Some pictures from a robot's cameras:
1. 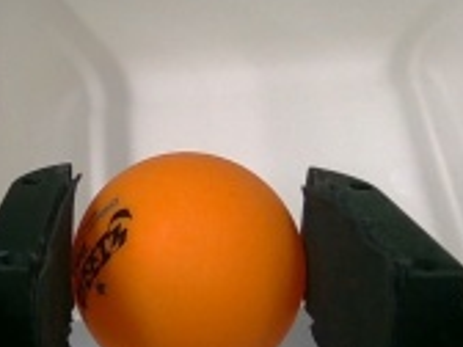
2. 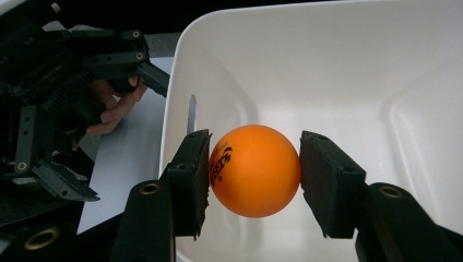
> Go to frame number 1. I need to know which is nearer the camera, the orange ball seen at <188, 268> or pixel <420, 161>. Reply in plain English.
The orange ball seen at <188, 268> is closer to the camera.
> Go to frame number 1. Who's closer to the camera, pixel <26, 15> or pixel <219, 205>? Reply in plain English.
Pixel <219, 205> sits closer.
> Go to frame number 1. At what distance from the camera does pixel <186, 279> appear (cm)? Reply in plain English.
Somewhere near 8.0 centimeters.
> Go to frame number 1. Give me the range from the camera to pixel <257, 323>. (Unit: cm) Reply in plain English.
8.7 centimeters.
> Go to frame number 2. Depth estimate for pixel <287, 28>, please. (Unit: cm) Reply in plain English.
Around 20.0 centimeters.
